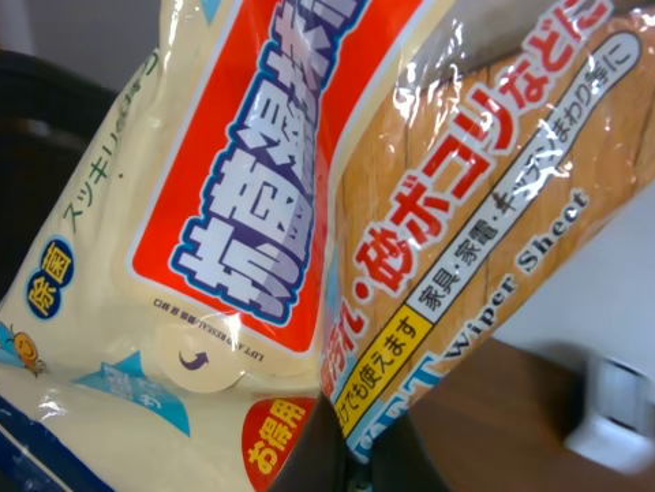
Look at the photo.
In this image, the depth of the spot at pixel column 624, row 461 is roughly 548 millimeters.
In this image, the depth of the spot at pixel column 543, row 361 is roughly 667 millimeters.
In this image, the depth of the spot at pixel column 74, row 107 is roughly 349 millimeters.
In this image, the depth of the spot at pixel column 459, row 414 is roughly 561 millimeters.
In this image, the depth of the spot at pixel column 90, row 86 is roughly 351 millimeters.
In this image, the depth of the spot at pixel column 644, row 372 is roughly 638 millimeters.
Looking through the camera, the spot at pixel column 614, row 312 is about 584 millimeters away.
